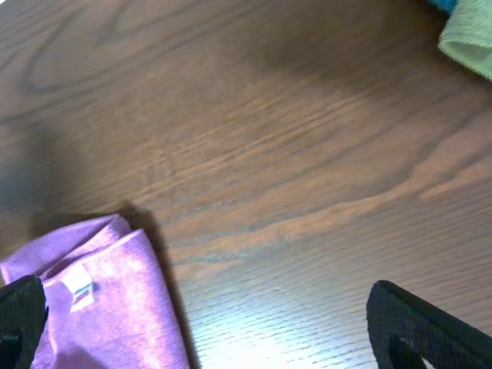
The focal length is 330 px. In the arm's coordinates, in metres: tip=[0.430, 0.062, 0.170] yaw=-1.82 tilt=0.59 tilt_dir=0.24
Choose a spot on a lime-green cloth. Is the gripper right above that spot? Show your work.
Lime-green cloth: at (487, 37)
Spot straight below the gripper: (272, 245)
Error right in the picture ≈ 0.138 m
Error up in the picture ≈ 0.135 m
Picture right, in the arm's axes = (cos(yaw), sin(yaw)) = (cos(-1.82), sin(-1.82)) = (-0.247, -0.969)
Picture up, in the arm's axes = (-sin(yaw), cos(yaw)) = (0.969, -0.247)
Move = error right × picture right + error up × picture up = 0.138 × (-0.247, -0.969) + 0.135 × (0.969, -0.247) = (0.097, -0.167) m
New position = tip + move = (0.430, 0.062) + (0.097, -0.167) = (0.527, -0.105) m
Length of the move = √(0.097² + (-0.167)²) = 0.193 m
Lined up (within 0.02 m)? 0.193 ≥ 0.02, so no
